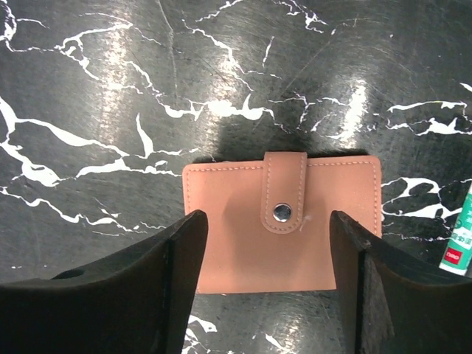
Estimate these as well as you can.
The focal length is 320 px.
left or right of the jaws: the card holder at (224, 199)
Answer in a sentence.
To grasp the card holder, the jaws have to slide left.
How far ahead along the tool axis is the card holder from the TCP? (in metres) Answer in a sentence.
The along-axis distance from the fingertips to the card holder works out to 0.018 m.
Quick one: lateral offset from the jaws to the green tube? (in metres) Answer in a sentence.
Measured sideways from the fingers, the position of the green tube is 0.122 m right.
